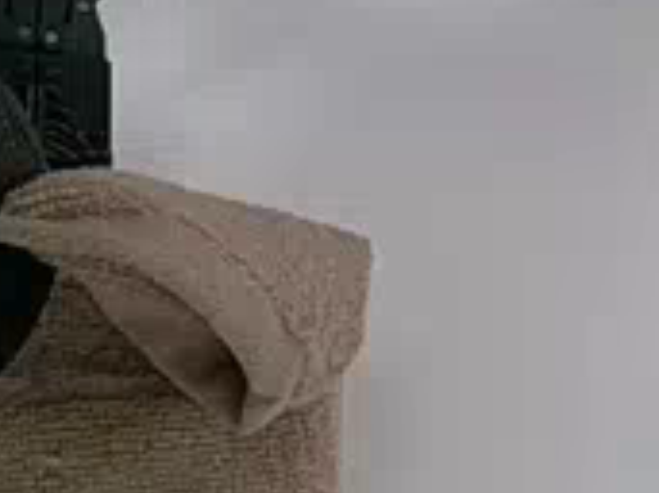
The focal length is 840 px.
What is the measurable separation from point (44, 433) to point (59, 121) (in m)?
0.093

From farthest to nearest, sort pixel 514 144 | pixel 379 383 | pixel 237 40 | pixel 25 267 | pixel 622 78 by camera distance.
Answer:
pixel 622 78 → pixel 514 144 → pixel 237 40 → pixel 379 383 → pixel 25 267

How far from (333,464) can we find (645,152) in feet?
0.959

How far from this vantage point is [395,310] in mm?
344

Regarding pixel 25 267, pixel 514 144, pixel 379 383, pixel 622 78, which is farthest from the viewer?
pixel 622 78

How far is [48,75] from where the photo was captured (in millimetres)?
255

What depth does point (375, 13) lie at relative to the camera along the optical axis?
1.382 ft

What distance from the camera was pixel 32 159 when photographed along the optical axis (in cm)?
19.4

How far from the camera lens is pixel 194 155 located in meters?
0.331

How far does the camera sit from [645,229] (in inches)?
17.58

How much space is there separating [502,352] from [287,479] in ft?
0.419

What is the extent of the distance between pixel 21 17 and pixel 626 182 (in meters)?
0.330

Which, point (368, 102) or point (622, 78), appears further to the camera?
point (622, 78)

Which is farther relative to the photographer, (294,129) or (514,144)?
(514,144)

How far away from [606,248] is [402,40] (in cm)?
14.8

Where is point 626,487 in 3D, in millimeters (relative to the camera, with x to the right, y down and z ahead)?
(127, 103, 360)

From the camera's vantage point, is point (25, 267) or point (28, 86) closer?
point (25, 267)

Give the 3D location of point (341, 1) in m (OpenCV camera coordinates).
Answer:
(0.006, -0.122, 0.413)

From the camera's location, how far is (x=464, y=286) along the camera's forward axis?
14.47 inches

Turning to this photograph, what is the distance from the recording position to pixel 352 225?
1.161 feet

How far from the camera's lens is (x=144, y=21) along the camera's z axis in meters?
0.349

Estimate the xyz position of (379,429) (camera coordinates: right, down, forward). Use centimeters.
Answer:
(1.9, 6.9, 31.7)

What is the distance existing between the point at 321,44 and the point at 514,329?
0.159m
